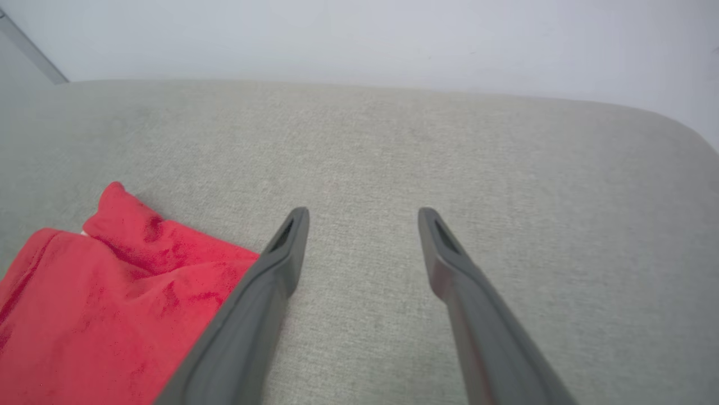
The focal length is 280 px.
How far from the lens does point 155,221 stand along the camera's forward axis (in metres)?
0.228

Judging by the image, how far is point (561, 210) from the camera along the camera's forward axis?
230mm

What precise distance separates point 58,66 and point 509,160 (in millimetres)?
1095

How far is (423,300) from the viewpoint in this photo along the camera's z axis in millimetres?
194

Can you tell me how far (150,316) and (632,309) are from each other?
0.321 meters

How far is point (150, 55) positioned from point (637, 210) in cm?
86.1

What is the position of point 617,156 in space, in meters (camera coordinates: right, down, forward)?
(0.260, -0.044, 0.267)

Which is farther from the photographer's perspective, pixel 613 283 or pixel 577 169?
pixel 577 169

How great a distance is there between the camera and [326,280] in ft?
0.675

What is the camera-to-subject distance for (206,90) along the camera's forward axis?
403 mm

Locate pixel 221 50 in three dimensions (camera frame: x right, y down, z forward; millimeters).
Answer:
(-277, -301, 545)

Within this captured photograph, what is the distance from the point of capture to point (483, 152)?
0.275 metres

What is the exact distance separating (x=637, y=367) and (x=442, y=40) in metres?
0.461

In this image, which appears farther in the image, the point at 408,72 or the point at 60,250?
the point at 408,72

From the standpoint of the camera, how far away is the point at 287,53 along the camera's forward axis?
0.517 meters

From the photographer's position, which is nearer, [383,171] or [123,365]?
[123,365]

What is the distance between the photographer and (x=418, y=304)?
0.192 meters
